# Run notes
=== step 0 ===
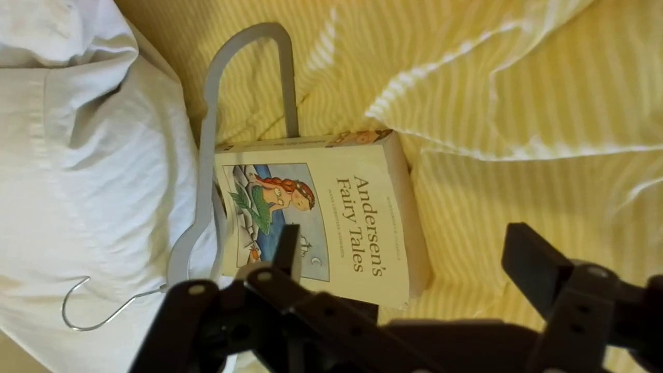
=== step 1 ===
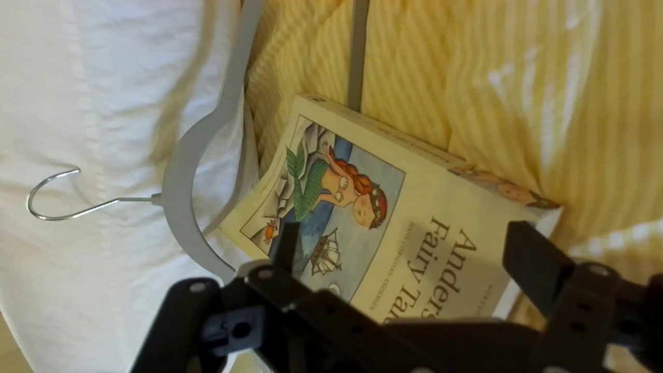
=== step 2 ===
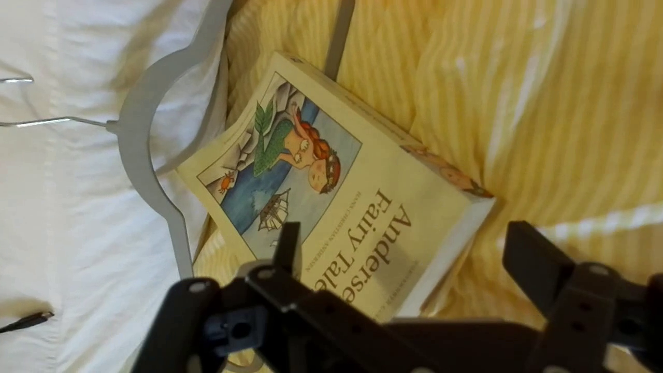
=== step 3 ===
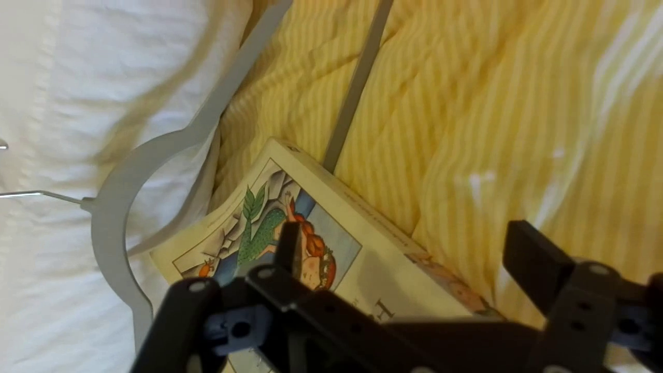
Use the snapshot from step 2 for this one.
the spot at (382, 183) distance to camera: 20.4 cm
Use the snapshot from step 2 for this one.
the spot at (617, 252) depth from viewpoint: 15.4 cm
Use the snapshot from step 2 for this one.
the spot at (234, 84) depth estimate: 35.5 cm
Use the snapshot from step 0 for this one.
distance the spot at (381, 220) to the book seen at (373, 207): 1.2 cm
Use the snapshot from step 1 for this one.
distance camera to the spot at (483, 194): 17.9 cm
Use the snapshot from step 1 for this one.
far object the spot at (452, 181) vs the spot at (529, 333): the spot at (452, 181)
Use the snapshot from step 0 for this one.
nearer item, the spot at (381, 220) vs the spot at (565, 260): the spot at (565, 260)
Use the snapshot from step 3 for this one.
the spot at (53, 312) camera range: 27.0 cm
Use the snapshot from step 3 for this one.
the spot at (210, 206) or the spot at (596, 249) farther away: the spot at (210, 206)
